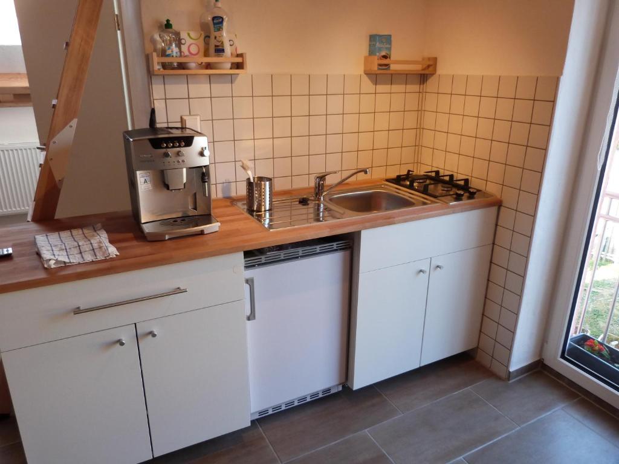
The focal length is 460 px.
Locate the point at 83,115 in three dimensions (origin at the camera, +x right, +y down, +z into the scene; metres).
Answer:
(-1.20, -0.62, 2.44)

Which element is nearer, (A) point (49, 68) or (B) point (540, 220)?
(B) point (540, 220)

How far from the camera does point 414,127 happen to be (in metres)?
2.56

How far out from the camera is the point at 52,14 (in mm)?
2373

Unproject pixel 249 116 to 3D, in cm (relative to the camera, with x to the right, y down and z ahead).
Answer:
(-27, -53, 209)

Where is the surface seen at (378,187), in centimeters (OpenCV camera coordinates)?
(35, -23, 235)

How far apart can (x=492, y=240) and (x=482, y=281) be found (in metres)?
0.21

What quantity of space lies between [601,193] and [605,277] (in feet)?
1.27

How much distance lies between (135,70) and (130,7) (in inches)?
8.9

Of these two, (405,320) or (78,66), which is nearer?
(78,66)

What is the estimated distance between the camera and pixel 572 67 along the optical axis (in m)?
1.81

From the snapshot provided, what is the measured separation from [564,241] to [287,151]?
4.47ft

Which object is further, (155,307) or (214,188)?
(214,188)

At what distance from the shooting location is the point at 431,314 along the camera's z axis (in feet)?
7.07

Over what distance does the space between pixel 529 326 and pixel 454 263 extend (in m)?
0.49

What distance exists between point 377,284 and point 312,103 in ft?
3.05

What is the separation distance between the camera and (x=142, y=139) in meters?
1.55

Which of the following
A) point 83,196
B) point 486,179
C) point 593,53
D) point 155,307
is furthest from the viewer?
point 83,196

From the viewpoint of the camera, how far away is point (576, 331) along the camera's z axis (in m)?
2.22

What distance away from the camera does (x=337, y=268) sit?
74.2 inches

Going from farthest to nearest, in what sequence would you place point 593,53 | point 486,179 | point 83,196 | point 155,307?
1. point 83,196
2. point 486,179
3. point 593,53
4. point 155,307

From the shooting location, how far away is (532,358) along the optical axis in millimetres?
2285

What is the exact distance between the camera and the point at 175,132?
1.67m
